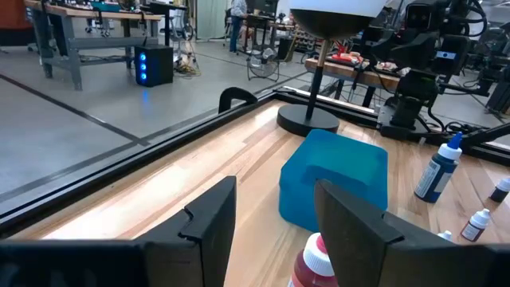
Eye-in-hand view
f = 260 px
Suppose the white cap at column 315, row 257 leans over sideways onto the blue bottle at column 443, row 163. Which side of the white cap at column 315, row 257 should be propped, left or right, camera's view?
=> Right
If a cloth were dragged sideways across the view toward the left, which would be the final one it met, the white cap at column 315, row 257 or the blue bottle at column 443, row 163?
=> The white cap
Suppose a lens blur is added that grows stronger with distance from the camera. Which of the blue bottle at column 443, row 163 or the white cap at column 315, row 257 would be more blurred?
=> The blue bottle
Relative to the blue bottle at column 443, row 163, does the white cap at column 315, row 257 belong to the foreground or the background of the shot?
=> The foreground
